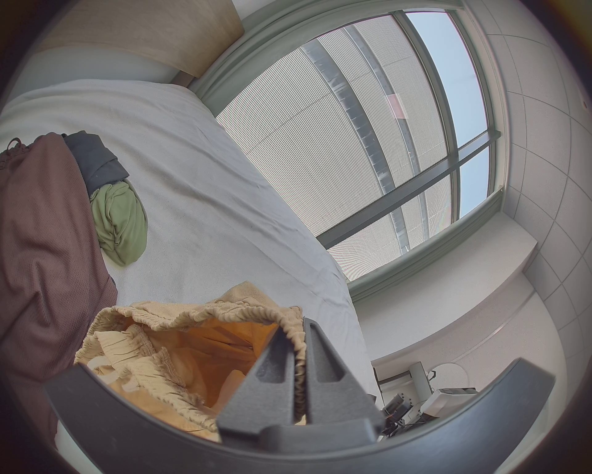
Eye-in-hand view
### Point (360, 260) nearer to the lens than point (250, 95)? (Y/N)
N

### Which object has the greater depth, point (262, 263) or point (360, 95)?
point (360, 95)

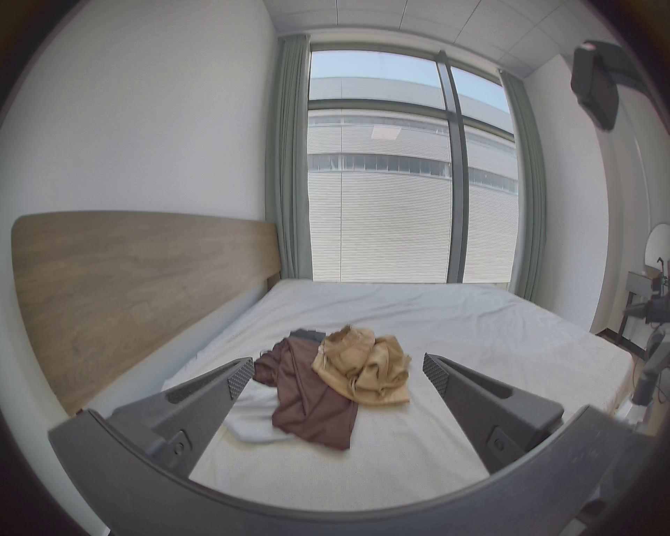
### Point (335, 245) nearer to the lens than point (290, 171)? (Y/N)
N

